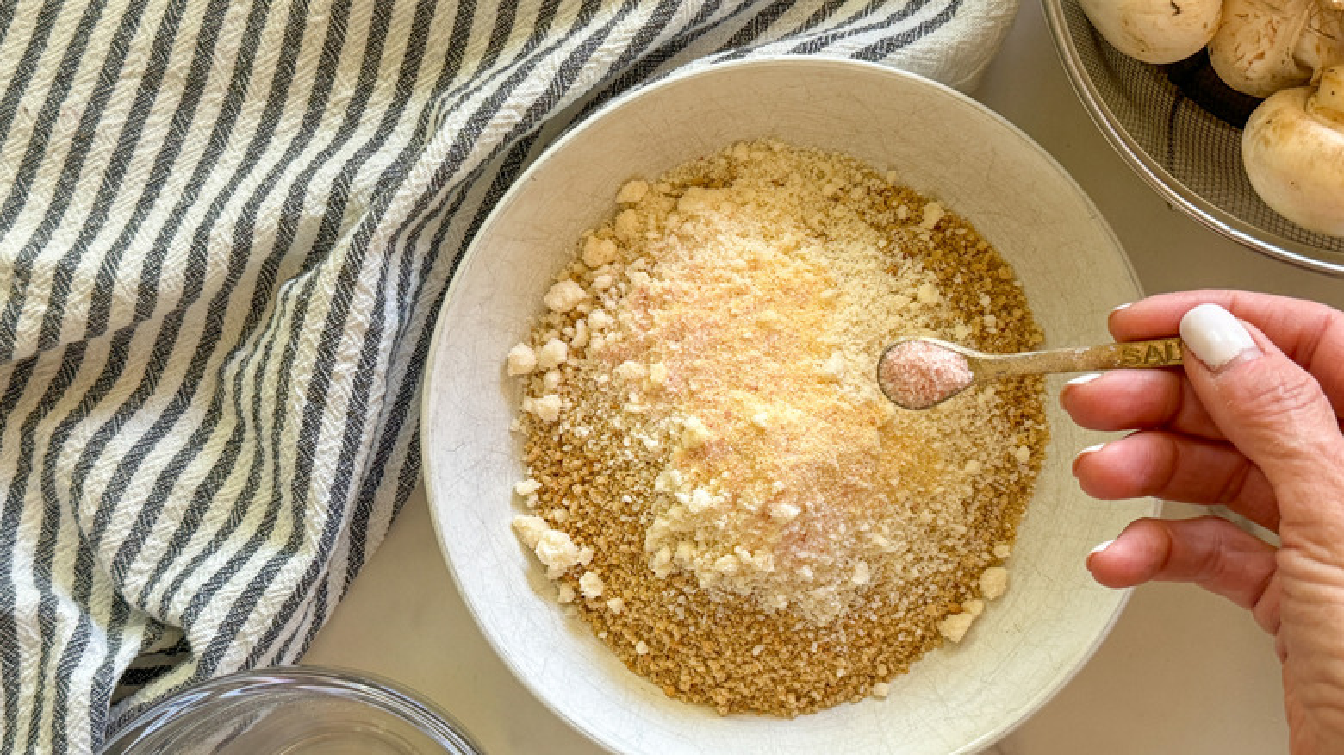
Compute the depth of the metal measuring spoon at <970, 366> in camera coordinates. 46.1 cm.
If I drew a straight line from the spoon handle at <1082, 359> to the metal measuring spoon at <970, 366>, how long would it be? 2.7 cm.
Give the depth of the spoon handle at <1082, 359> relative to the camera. 45.0 cm.
